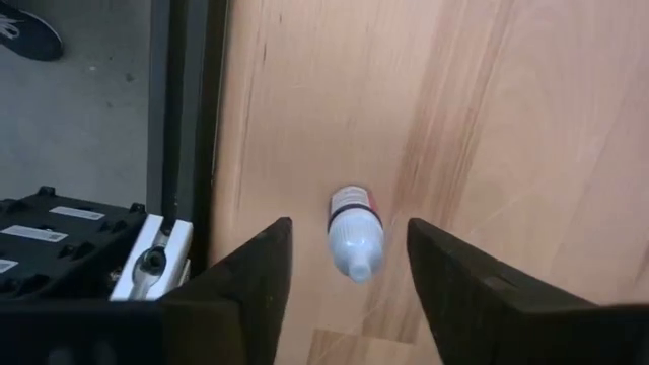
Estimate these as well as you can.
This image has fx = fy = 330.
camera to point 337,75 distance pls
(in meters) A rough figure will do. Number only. 0.12
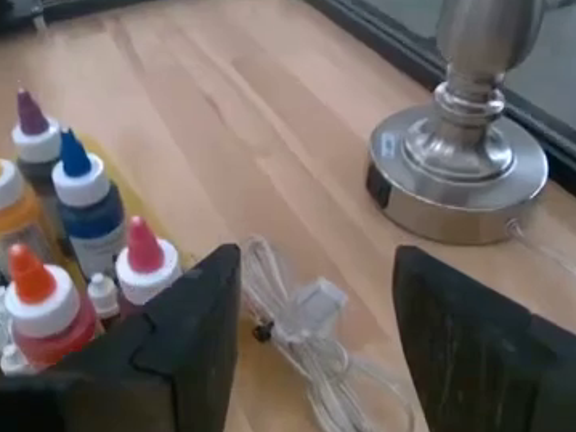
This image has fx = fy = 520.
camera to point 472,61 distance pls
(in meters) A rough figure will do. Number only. 0.32
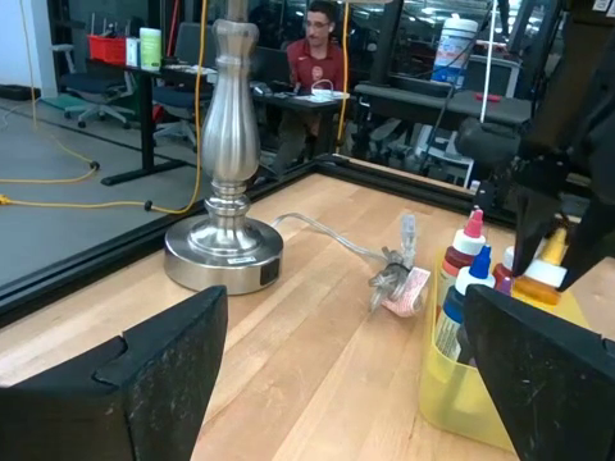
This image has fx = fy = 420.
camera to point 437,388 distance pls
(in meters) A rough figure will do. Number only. 0.27
